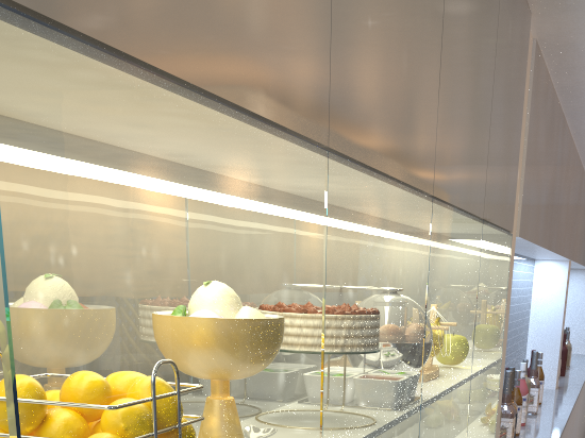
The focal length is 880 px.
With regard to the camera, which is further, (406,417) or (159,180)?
(406,417)

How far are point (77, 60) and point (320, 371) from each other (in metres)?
0.32

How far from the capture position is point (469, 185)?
1179mm

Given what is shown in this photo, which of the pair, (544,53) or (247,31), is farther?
(544,53)

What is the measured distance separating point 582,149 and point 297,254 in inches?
106

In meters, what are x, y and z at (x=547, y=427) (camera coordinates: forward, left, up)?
(2.43, -0.72, -0.55)

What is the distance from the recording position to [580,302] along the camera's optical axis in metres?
5.18

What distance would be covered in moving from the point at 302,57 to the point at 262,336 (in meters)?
0.17

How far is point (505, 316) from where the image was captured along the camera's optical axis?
1715 mm

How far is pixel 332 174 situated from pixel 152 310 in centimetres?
27

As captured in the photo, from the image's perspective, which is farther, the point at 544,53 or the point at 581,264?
the point at 581,264

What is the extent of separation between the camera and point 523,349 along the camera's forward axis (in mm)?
3294

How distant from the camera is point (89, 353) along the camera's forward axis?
1.20 ft

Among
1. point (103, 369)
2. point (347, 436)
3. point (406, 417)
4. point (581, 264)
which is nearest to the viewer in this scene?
point (103, 369)

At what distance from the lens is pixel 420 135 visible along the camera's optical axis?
91cm

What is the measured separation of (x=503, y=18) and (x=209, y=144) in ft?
3.16

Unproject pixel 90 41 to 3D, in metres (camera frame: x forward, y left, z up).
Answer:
(0.40, 0.08, 0.06)

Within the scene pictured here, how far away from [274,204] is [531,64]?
133 cm

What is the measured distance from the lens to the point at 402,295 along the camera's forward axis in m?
0.86

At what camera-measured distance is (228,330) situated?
0.49m

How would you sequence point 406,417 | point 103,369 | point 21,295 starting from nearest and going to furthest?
point 21,295 → point 103,369 → point 406,417

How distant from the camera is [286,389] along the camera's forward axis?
572mm

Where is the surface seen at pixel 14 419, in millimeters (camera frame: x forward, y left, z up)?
(317, 99, -68)
